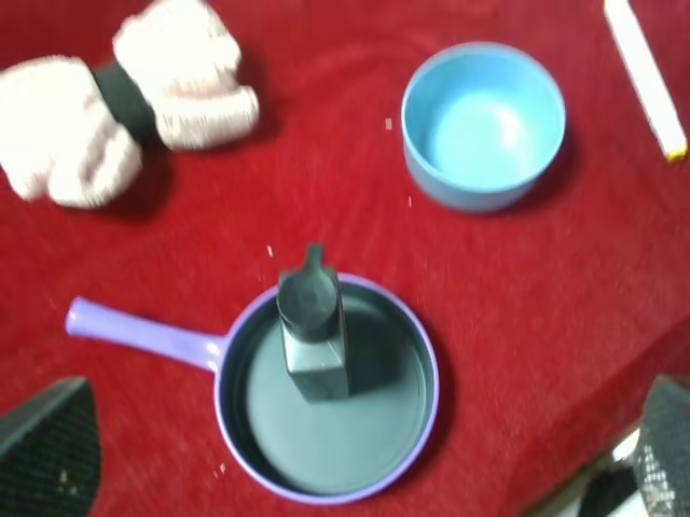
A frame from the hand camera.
Find the depth of the point at (x=562, y=108).
About 0.459 m
Find the depth of the point at (x=526, y=401).
About 0.446 m
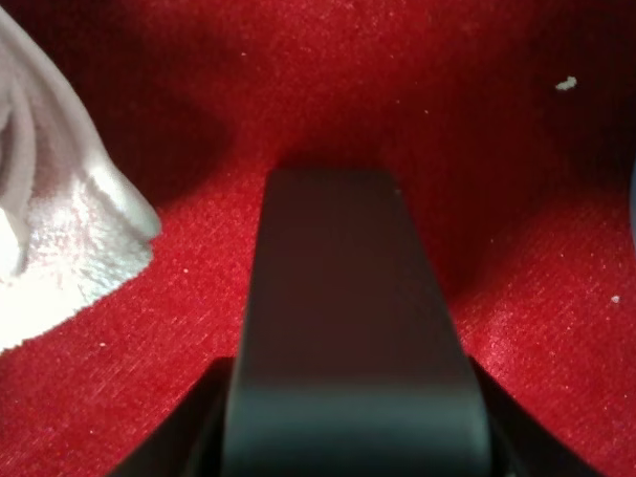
Find the depth of the point at (x=256, y=298).
About 0.104 m
Find the depth of the point at (x=534, y=213).
About 0.178 m
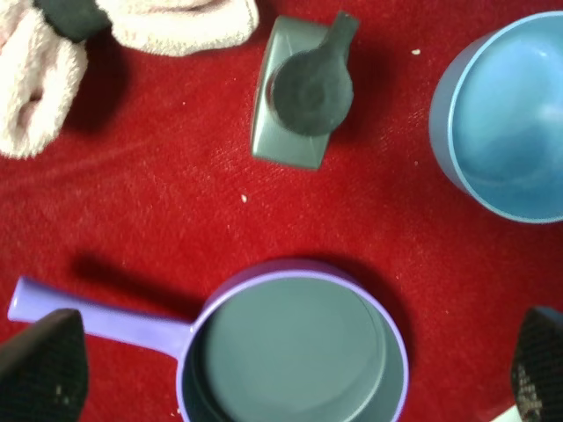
Find the depth of the point at (x=232, y=173).
About 0.345 m
Find the depth of the point at (x=161, y=155).
About 0.338 m
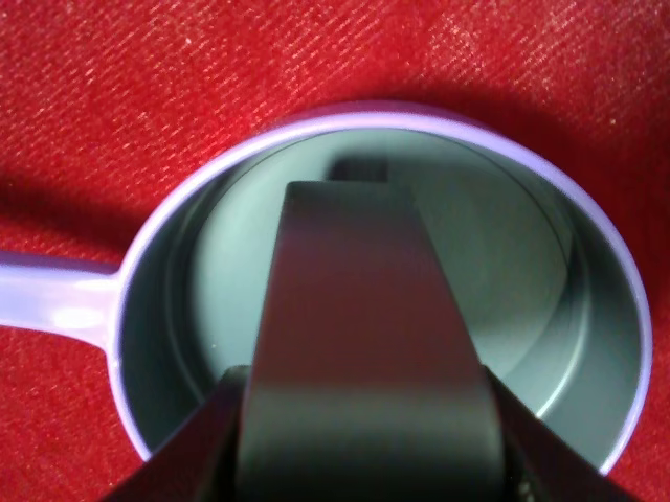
Find the depth of the point at (x=262, y=245).
About 0.200 m
Find the depth of the point at (x=561, y=113).
About 0.181 m
